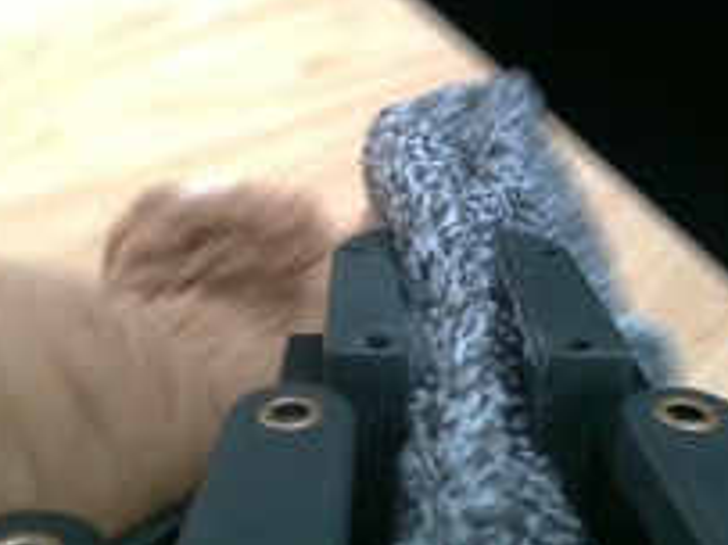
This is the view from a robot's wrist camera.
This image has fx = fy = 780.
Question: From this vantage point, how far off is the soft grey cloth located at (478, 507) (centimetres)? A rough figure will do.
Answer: 8

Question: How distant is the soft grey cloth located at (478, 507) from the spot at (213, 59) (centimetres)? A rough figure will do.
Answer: 32

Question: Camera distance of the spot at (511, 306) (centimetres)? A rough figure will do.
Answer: 10

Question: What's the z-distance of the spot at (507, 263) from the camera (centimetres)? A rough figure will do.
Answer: 10

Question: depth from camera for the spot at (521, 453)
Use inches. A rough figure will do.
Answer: 3

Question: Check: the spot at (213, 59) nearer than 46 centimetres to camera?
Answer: Yes.

